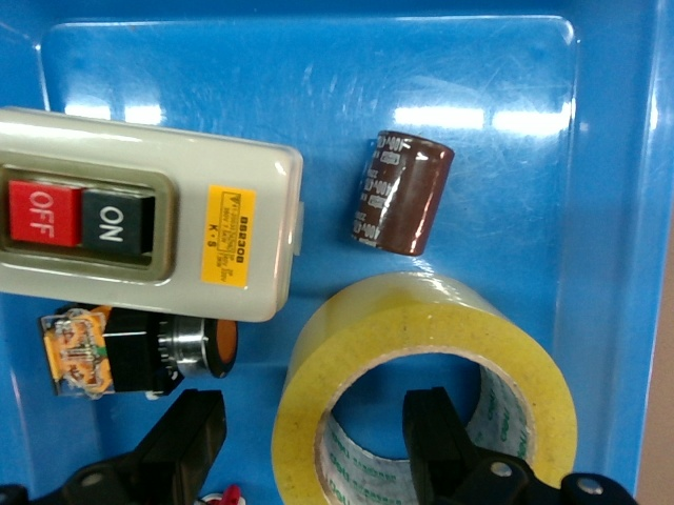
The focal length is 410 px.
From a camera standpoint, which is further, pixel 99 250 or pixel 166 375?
pixel 166 375

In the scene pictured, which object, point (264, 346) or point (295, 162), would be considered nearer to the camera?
point (295, 162)

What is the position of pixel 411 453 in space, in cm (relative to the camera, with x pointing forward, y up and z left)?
(12.7, -6.2, -2.2)

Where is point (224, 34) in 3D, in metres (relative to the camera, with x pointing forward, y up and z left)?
(0.158, 0.087, 0.045)

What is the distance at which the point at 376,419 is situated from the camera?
19.4 cm

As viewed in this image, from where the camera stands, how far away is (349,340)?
0.136 m

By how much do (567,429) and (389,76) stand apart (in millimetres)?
148

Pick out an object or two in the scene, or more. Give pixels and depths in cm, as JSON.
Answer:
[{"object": "small dark cylinder", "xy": [407, 205], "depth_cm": 14.7}, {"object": "blue tray", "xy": [316, 104], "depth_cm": 16.4}, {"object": "tape", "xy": [349, 362], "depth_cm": 13.8}]

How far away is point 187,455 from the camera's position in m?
0.111

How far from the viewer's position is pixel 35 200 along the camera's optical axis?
118mm

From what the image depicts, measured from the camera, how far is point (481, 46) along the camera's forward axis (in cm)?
16.1

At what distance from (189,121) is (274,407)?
0.433 feet

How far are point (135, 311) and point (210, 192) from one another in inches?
2.52

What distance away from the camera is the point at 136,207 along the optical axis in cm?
11.9

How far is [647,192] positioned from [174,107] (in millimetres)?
183

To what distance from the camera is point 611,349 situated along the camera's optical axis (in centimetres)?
16.3

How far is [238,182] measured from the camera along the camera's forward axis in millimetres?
122

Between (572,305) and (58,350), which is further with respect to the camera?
(572,305)
